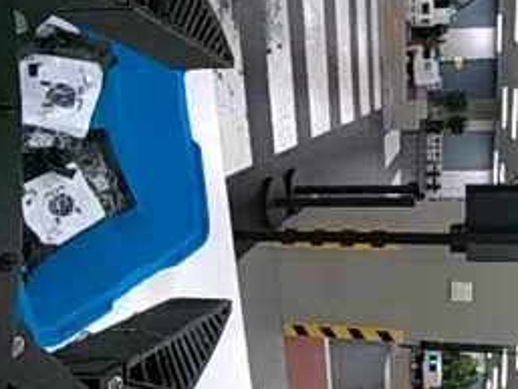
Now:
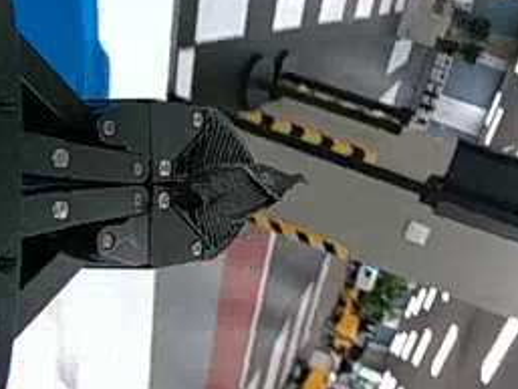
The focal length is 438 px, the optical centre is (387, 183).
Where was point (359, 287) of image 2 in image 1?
[429, 386]
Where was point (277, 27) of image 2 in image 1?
[278, 150]
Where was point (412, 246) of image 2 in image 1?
[460, 305]
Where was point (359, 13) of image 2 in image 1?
[344, 119]
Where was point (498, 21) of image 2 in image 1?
[470, 88]
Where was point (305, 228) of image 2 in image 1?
[355, 324]
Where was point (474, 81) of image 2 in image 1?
[469, 148]
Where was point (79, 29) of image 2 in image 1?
[179, 129]
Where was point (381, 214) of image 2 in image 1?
[423, 285]
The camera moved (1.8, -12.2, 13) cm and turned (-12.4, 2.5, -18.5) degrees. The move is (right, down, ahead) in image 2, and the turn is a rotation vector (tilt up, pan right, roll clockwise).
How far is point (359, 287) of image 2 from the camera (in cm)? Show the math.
Match in image 1: (429, 386)
Lens distortion: small
Without the rotation = (429, 386) rotated by (12.4, -2.5, 18.5) degrees = (361, 281)
Parallax in y = 281 − 287 = -6 px, too small to triangulate
Estimated depth ≈ 1027.1 cm
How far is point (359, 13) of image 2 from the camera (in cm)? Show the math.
Match in image 1: (344, 119)
Lens distortion: small
Without the rotation = (344, 119) rotated by (12.4, -2.5, 18.5) degrees = (362, 4)
Parallax in y = 4 − 13 = -9 px, too small to triangulate
Estimated depth ≈ 397.8 cm
